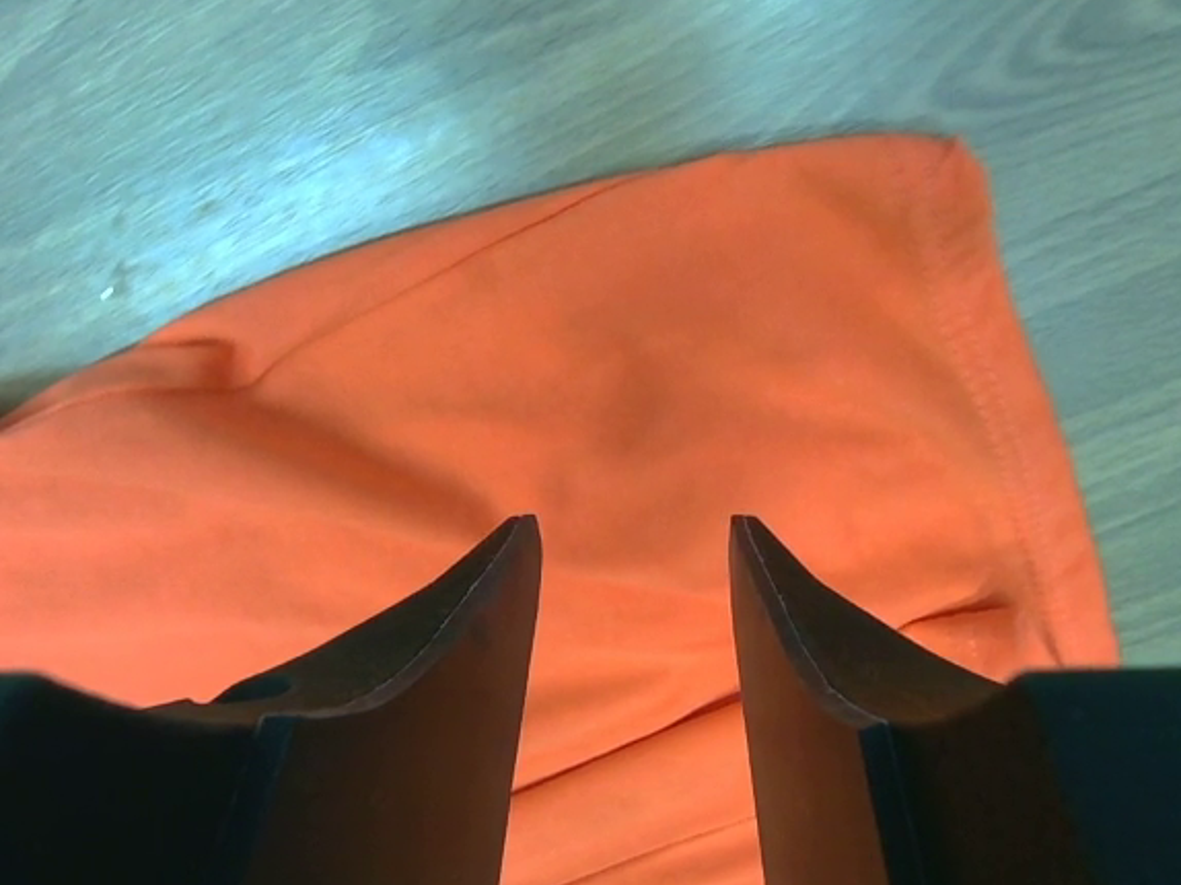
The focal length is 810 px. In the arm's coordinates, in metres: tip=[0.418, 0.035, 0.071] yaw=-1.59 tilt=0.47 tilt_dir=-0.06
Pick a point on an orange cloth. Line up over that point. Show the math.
Orange cloth: pixel (774, 334)
Spot straight below the gripper: (633, 424)
Offset right in the image: about 0.034 m
Offset up in the image: about 0.023 m
Image right, in the arm's axes = (cos(yaw), sin(yaw)) = (cos(-1.59), sin(-1.59)) = (-0.019, -1.000)
Image up, in the arm's axes = (-sin(yaw), cos(yaw)) = (1.000, -0.019)
Move = offset right * image right + offset up * image up = 0.034 * (-0.019, -1.000) + 0.023 * (1.000, -0.019) = (0.022, -0.034) m
Target = tip + move = (0.418, 0.035) + (0.022, -0.034) = (0.440, 0.001) m
Length of the move = sqrt(0.022^2 + (-0.034)^2) = 0.040 m
Lined up already (within 0.02 m)? 0.040 >= 0.02, so no
